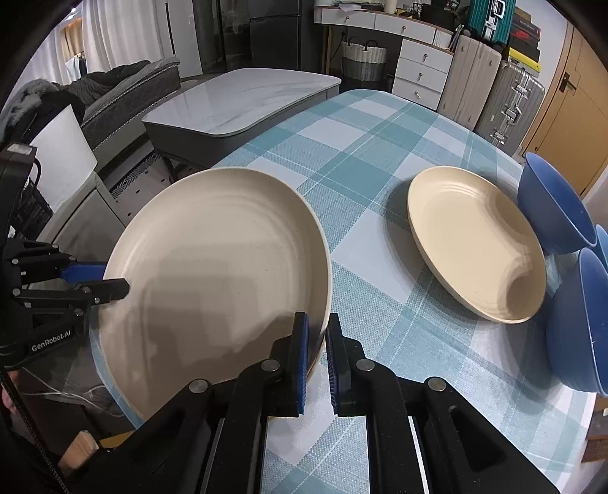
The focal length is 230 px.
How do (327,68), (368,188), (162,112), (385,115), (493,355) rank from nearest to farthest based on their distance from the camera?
1. (493,355)
2. (368,188)
3. (385,115)
4. (162,112)
5. (327,68)

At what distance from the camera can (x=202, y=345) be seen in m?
0.142

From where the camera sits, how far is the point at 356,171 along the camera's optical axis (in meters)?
0.257

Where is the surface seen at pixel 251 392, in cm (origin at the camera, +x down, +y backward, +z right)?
(4.0, -6.3, -2.0)

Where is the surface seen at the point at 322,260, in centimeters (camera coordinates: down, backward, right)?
(-0.2, -14.5, 0.5)

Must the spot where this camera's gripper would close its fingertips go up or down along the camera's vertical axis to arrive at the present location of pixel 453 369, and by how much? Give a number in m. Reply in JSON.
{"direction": "down", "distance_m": 0.051}

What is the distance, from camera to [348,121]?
323 millimetres

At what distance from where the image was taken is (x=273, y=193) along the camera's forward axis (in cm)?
17.6

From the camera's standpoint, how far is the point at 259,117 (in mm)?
482

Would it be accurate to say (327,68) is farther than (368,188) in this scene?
Yes

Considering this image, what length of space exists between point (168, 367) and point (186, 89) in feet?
5.813

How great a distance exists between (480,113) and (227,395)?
181.6 centimetres

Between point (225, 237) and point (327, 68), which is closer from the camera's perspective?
point (225, 237)

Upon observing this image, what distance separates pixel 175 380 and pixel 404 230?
9.29 inches

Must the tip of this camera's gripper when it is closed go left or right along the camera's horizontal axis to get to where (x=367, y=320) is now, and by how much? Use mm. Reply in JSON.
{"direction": "right", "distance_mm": 40}

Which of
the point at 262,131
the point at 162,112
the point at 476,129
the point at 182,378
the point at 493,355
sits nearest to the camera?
the point at 182,378

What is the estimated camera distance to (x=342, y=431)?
132 millimetres

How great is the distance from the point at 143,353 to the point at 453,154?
1.550ft

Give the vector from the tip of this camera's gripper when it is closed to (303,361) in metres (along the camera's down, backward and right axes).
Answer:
(0.001, 0.046, -0.005)

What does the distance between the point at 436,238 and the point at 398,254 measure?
4.9 centimetres

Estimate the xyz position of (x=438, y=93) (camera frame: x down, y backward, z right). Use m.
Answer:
(-1.148, -1.094, 0.838)

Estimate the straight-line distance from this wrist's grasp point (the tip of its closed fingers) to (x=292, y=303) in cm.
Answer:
2.8

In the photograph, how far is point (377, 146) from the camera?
289 millimetres

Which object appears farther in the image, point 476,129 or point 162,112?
point 476,129

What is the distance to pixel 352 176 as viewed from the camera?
25.2cm

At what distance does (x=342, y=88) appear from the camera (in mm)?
1438

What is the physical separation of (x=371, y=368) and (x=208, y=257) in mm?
146
